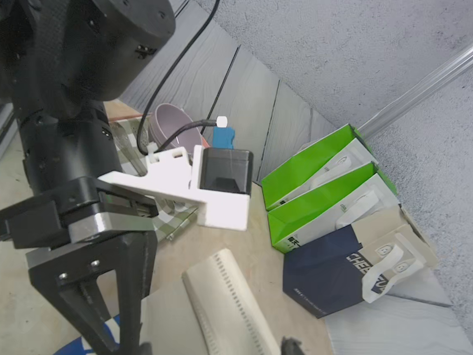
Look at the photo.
How far ahead of the fingertips is the green checked cloth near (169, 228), measured along the gripper's pointing direction? (Unit: centimeters) No need to be exact.
31

What lateral offset separates the green checked cloth from the gripper's fingertips? (Unit: centimeters) No need to be exact.
9 to the left

